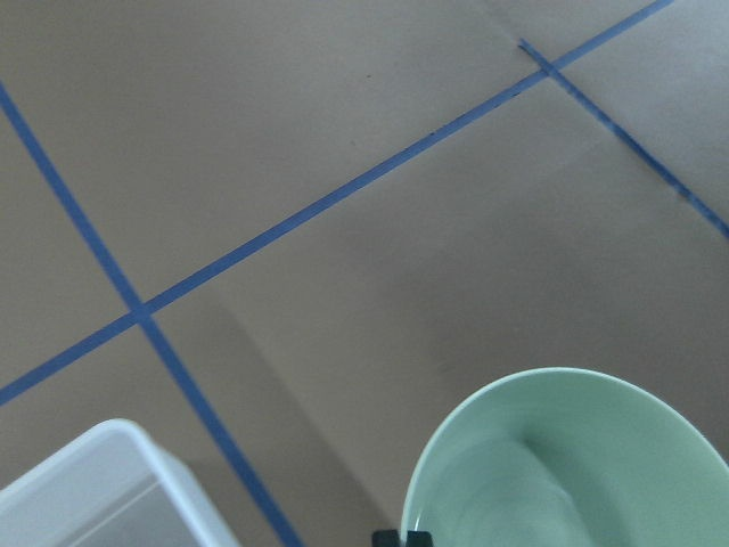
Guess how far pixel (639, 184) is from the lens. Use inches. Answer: It's about 17.0 inches away.
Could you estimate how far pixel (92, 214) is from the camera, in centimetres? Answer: Around 38.5 centimetres.
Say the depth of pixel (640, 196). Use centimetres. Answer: 42.7 centimetres or so.
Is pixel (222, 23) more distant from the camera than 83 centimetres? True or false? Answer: False
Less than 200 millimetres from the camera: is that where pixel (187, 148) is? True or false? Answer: False
